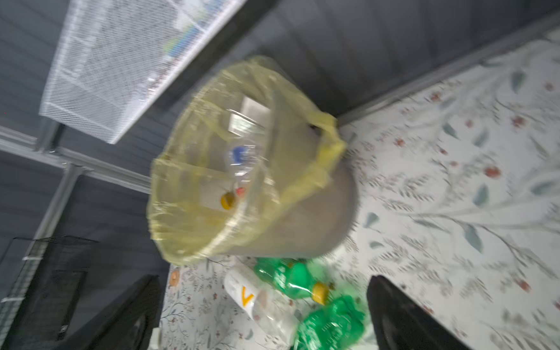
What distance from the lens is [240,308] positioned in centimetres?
51.8

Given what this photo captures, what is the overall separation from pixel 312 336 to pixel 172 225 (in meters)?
0.27

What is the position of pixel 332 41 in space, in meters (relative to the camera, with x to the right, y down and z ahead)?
(0.089, -0.220, 0.373)

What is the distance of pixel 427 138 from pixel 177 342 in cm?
78.7

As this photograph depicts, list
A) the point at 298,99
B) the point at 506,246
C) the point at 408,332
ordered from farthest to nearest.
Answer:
the point at 506,246 → the point at 298,99 → the point at 408,332

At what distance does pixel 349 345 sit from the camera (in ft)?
1.12

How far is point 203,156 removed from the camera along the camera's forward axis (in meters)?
0.40

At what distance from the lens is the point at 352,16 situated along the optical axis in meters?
0.34

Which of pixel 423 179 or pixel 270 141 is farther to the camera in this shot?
pixel 423 179

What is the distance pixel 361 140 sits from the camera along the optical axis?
457 mm

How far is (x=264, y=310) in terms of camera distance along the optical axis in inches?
16.39

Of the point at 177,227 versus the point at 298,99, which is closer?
the point at 298,99

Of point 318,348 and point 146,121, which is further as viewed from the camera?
point 146,121

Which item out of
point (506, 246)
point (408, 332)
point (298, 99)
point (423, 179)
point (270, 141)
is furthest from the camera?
point (423, 179)

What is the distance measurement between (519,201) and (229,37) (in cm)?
46.8

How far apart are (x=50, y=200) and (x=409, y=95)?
0.97m

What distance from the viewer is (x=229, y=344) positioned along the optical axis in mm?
507

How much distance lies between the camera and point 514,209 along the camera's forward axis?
0.30 meters

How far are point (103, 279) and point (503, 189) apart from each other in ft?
3.20

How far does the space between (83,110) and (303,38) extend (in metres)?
0.39

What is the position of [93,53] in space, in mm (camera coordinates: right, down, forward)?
(-310, -190, 326)

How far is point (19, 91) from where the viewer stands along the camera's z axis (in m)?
0.42

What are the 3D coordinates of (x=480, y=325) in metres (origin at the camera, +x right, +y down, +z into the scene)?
(0.241, 0.169, 0.288)
